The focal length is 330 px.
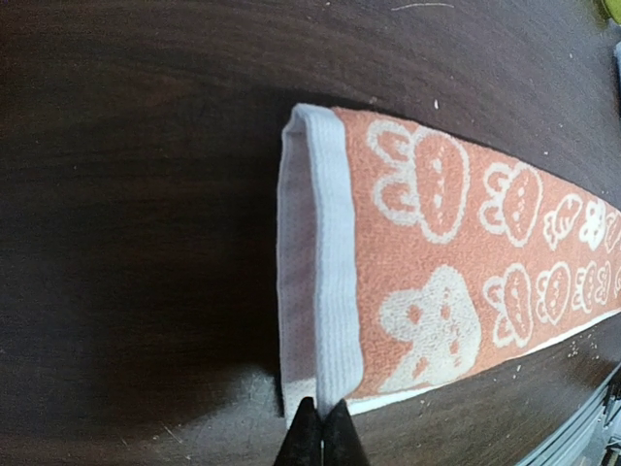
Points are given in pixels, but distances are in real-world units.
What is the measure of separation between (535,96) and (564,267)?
0.132 meters

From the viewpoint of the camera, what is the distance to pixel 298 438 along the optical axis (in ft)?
0.226

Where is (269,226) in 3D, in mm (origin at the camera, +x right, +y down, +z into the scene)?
(-18, -6, 116)

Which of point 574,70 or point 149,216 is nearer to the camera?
point 149,216

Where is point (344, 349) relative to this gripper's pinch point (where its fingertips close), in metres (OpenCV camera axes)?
(0.007, -0.019, 0.008)

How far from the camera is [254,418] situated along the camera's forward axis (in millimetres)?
118

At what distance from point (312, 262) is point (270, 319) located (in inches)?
1.08

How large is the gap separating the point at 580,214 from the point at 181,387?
303 millimetres

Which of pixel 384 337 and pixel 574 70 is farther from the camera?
pixel 574 70

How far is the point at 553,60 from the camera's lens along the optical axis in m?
0.208

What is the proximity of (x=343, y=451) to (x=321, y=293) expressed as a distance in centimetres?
4.9

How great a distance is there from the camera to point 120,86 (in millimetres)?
89

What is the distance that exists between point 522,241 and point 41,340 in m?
0.240

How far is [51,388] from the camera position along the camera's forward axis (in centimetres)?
8.4

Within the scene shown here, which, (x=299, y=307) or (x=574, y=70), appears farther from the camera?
(x=574, y=70)

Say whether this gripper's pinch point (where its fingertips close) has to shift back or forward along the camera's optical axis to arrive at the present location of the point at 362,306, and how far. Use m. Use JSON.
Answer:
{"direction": "forward", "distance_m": 0.018}

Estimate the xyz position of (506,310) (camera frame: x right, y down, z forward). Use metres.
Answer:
(0.107, 0.038, 0.163)

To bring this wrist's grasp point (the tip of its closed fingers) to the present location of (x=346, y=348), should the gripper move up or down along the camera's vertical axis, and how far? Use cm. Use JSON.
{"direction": "up", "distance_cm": 1.9}

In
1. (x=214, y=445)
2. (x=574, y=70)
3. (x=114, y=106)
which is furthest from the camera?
(x=574, y=70)

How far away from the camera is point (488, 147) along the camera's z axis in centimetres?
16.5

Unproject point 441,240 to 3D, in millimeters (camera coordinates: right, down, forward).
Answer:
(54, -1, 136)

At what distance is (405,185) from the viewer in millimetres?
124

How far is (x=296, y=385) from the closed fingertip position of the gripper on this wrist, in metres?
0.030

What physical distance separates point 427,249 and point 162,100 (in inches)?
4.59

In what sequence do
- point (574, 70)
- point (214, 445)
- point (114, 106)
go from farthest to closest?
point (574, 70) → point (214, 445) → point (114, 106)

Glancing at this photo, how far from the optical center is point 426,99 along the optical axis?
0.143 m

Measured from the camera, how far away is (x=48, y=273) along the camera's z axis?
0.083m
